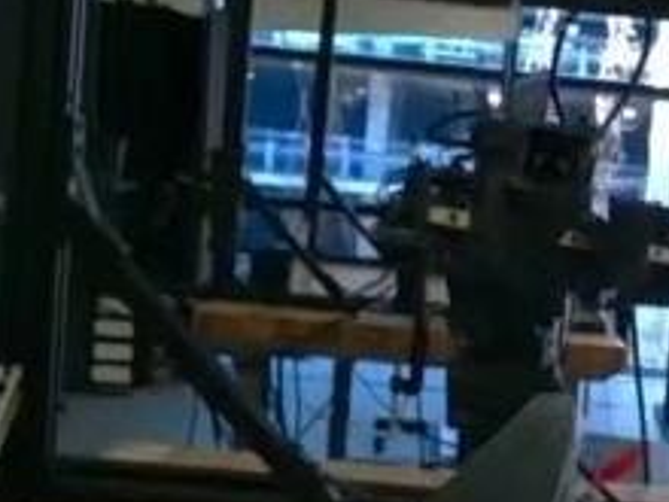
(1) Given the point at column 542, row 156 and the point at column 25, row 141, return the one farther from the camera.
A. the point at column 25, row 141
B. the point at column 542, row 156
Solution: A
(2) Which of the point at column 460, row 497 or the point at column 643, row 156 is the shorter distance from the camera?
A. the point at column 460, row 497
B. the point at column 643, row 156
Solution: A
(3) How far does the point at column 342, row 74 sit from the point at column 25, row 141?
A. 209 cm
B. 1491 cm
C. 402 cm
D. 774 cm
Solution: C
